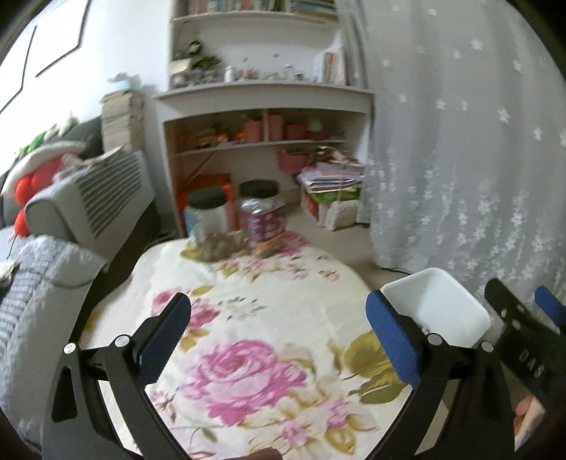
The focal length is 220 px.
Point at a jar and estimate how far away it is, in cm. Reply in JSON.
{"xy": [262, 213], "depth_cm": 47.0}
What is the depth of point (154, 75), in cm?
82.1
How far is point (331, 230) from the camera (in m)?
1.139
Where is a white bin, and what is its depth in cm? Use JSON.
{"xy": [429, 296], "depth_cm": 45.8}
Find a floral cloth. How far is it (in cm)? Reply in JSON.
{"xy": [279, 361], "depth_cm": 28.5}
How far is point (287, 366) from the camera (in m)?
0.276
